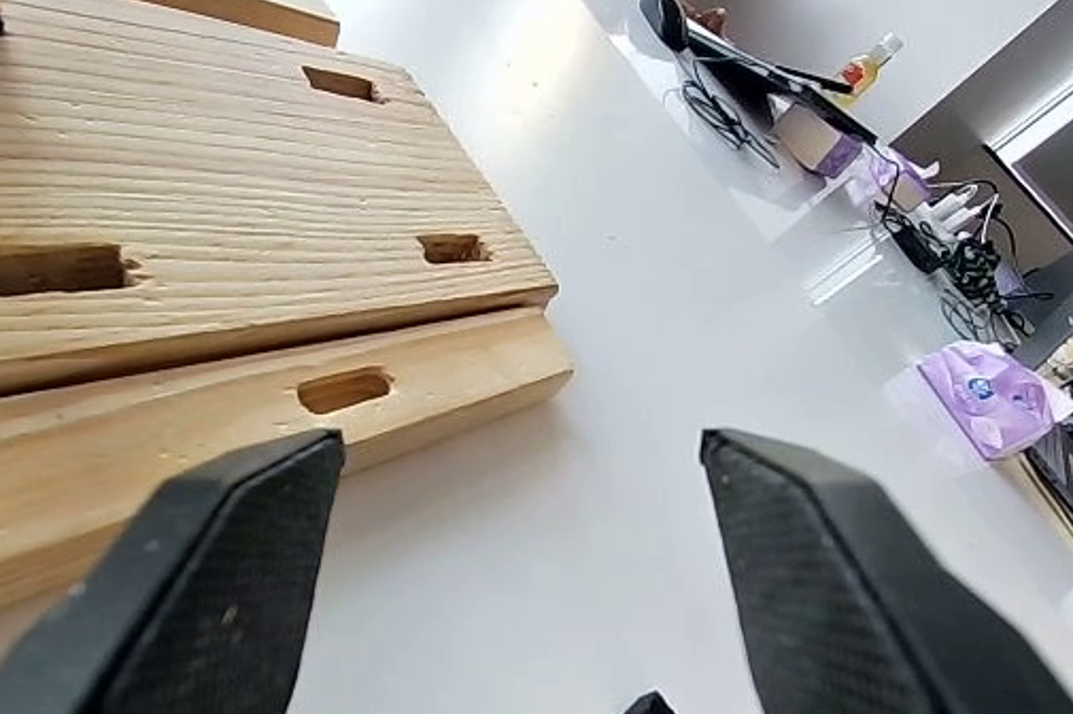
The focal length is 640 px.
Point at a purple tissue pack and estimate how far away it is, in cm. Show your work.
Location: (997, 400)
Endpoints: (961, 343), (1035, 441)
Size in pixels = √((1035 − 961)² + (441 − 343)²) = 123 px
Real size ≈ 11.8 cm
Depth = focal length × real size ÷ size in pixels = 640 × 11.8 ÷ 123 = 61.4 cm
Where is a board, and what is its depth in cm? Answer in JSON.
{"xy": [128, 188], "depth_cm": 16.6}
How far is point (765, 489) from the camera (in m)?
0.080
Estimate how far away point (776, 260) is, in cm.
57.8
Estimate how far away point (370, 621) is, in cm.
16.7
